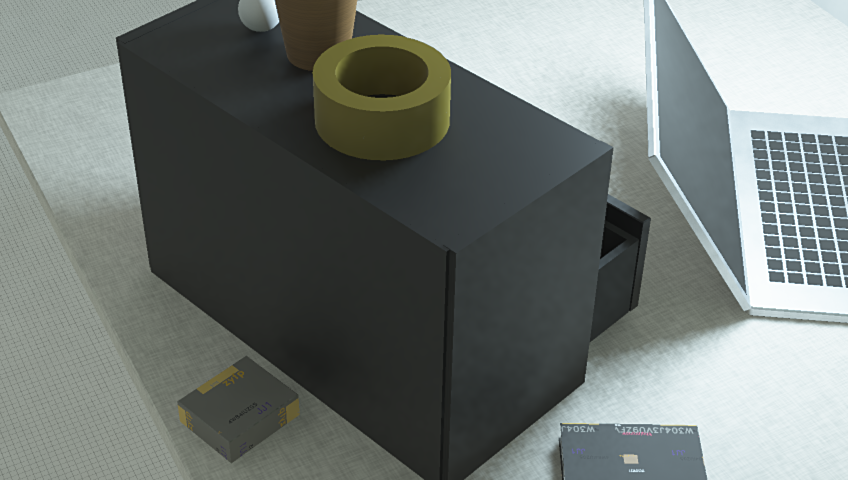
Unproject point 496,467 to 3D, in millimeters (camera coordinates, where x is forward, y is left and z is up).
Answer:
(1255, -64, -202)

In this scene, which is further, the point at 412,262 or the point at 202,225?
the point at 202,225

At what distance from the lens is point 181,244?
1369 mm

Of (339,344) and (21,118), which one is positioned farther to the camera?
(21,118)

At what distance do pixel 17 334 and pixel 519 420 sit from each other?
4.023 feet

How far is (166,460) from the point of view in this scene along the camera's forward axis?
2.058 meters

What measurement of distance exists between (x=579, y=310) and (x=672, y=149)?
0.672 ft

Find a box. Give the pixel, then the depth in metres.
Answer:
(238,408), 1.267 metres

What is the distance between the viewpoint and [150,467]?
2.047m

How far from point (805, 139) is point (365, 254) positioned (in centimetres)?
69.1

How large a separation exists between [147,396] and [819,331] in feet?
2.144

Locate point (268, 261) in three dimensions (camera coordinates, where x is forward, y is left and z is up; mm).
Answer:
(1260, 138, -19)

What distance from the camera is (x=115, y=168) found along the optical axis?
158.1 centimetres

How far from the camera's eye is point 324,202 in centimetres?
114.7

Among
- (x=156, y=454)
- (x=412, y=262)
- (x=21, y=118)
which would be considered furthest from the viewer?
(x=156, y=454)

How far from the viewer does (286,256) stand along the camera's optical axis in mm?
1233

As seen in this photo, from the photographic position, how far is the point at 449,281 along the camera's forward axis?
1078 millimetres

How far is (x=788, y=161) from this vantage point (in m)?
1.587
